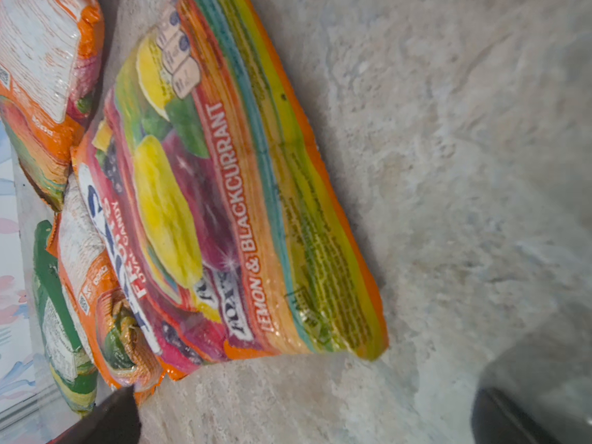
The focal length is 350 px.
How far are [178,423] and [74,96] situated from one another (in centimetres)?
21.6

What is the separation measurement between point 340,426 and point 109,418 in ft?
0.29

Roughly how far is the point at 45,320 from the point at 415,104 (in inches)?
14.48

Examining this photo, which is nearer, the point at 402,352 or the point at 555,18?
the point at 555,18

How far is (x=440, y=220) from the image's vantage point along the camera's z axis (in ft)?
0.30

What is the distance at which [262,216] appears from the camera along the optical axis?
0.338 ft

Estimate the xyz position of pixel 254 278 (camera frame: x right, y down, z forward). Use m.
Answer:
(-0.013, 0.016, 0.109)

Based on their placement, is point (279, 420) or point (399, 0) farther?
point (279, 420)

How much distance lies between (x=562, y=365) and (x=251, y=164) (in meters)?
0.09

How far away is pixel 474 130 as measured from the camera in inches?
3.17

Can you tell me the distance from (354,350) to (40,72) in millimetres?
202

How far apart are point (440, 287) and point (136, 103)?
0.395 ft

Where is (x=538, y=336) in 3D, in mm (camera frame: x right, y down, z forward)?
(59, 26, 83)

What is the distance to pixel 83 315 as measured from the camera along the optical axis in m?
0.24

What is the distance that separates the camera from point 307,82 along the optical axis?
11.1 cm

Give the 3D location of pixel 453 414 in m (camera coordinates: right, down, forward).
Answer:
(0.047, 0.054, 0.104)

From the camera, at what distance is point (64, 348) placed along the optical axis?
303mm

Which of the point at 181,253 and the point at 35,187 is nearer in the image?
the point at 181,253

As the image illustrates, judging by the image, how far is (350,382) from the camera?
0.13m

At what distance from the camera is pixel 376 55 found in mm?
93

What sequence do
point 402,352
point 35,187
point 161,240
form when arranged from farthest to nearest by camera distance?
point 35,187, point 161,240, point 402,352

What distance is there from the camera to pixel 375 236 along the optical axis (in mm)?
108

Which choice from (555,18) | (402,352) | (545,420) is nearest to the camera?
(555,18)
